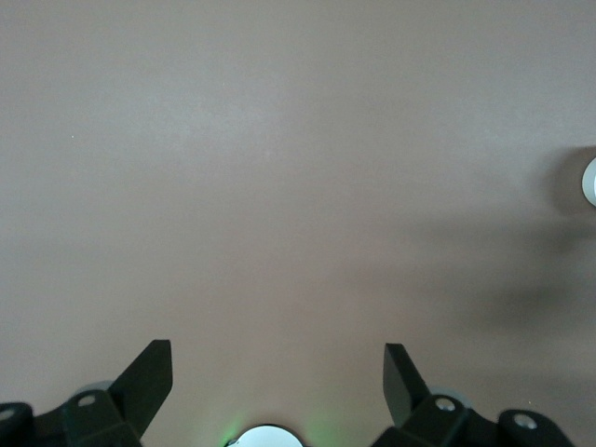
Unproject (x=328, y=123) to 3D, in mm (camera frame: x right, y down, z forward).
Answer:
(46, -175, 605)

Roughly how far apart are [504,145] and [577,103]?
0.421ft

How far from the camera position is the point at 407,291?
0.646m

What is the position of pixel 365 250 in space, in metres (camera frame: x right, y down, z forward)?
(0.114, 0.041, 0.638)

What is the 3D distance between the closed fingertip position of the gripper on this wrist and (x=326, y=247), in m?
0.480

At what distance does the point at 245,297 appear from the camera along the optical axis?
26.18 inches

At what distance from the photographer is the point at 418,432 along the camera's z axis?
0.309ft

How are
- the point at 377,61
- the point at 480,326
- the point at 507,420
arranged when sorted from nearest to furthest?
the point at 507,420 < the point at 377,61 < the point at 480,326

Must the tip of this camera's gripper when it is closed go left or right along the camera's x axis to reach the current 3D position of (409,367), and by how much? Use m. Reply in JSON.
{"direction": "right", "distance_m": 0.049}

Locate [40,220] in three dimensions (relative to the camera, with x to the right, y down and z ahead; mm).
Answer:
(-482, -13, 661)

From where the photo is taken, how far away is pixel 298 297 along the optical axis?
2.163 ft

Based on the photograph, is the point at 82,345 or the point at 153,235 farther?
the point at 82,345

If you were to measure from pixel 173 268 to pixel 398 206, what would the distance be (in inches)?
16.50

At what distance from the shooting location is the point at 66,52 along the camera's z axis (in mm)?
609

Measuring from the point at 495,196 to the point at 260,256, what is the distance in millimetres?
420

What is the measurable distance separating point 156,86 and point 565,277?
2.562 ft

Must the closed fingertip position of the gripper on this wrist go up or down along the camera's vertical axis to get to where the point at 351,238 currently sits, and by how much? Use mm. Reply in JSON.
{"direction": "up", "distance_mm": 42}

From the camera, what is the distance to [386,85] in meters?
0.590

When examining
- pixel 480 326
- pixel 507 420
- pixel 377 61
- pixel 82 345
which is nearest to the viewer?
pixel 507 420

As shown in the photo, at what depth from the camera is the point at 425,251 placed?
2.075ft

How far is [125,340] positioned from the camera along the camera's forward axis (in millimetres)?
693

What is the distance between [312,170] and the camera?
619 mm

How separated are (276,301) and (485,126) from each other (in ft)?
1.538

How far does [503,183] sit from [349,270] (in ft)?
0.980

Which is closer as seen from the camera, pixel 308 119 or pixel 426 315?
pixel 308 119

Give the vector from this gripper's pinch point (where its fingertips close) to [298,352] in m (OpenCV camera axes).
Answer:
(0.006, 0.173, 0.513)

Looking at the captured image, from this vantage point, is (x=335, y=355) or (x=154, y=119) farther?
(x=335, y=355)
